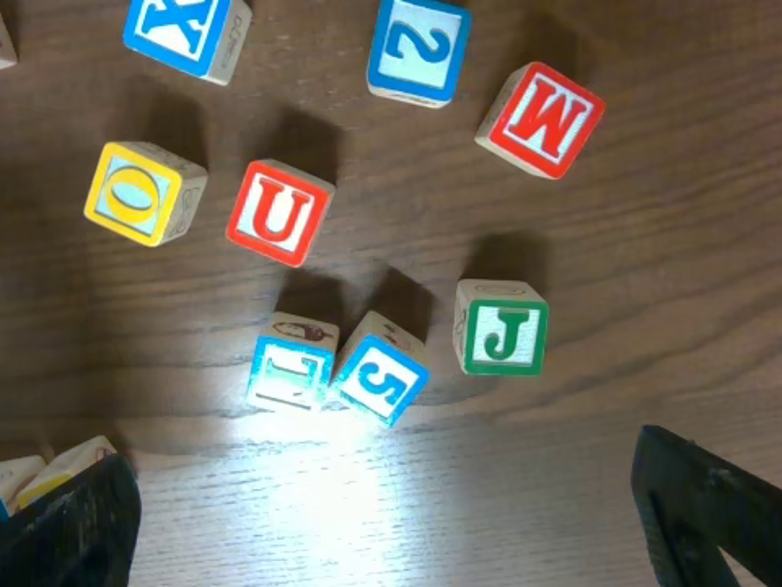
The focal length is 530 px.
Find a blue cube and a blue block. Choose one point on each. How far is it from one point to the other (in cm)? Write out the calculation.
Blue cube: pixel (186, 33), depth ≈ 17.3 cm
Blue block: pixel (422, 33), depth ≈ 17.2 cm
Gap in the image plane ≈ 7.8 cm
Depth gap = 17.3 - 17.2 = 0.1 cm
Straight-line distance = sqrt(gap in the image plane^2 + depth gap^2) = sqrt(7.8^2 + 0.1^2) = 7.8 cm
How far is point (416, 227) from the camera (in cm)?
21.9
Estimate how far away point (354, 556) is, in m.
0.264
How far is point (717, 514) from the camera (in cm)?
7.3
